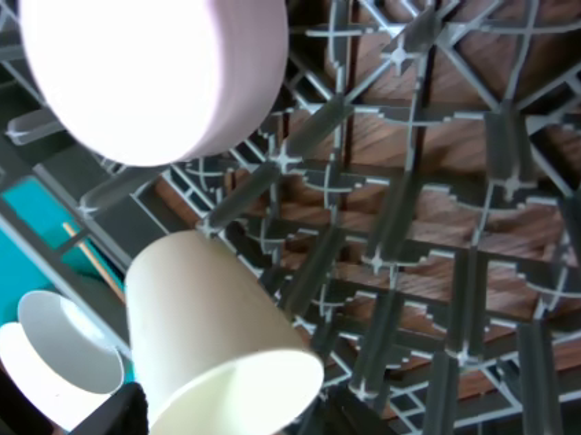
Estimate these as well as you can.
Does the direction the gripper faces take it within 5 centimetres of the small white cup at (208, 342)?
yes
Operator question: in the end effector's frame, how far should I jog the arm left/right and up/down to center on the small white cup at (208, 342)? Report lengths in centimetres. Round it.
1 centimetre left, 3 centimetres down
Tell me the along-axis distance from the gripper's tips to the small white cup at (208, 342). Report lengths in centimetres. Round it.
around 6 centimetres
